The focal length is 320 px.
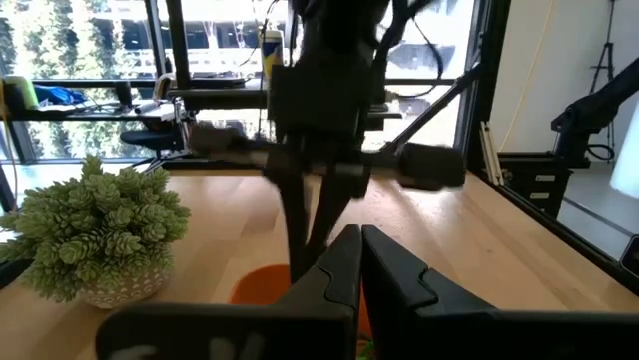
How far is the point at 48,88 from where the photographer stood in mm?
2252

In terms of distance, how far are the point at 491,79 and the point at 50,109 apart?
230.9 cm

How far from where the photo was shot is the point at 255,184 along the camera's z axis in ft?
2.209

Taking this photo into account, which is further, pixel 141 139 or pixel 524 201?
pixel 141 139

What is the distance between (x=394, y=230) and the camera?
0.489 m

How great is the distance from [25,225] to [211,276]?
0.594 feet

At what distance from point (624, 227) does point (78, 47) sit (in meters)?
4.384

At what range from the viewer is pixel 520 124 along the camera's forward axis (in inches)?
123.46

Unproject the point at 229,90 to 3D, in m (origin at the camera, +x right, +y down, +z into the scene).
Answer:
(-0.307, -0.305, 1.060)

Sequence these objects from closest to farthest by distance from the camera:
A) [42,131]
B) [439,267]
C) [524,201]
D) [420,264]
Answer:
[420,264] < [439,267] < [524,201] < [42,131]

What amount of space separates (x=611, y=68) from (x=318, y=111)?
3938 mm

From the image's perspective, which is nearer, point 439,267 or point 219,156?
point 219,156

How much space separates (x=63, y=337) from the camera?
0.976 ft

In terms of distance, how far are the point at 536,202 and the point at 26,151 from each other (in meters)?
4.568

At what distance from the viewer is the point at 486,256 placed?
42.1 centimetres

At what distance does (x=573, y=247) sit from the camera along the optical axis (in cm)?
44.4

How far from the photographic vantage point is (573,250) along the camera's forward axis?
434mm

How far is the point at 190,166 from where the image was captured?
30.03 inches

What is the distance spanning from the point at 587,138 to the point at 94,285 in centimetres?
95.1

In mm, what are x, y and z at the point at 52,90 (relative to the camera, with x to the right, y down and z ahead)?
(-1905, -656, 2257)

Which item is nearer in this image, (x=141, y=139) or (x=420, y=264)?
(x=420, y=264)

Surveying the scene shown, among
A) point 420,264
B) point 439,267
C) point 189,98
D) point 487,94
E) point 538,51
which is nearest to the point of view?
point 420,264

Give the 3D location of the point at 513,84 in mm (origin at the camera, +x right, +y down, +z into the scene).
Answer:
(1789, -926, 3000)
